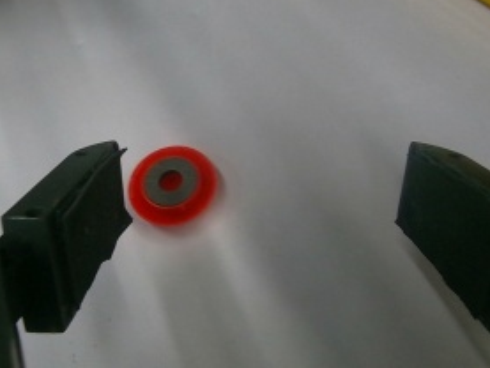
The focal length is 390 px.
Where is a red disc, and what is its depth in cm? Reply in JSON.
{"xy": [172, 179], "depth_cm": 12.7}
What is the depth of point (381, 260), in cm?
11.5
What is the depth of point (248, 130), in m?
0.144
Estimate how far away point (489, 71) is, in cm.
15.0
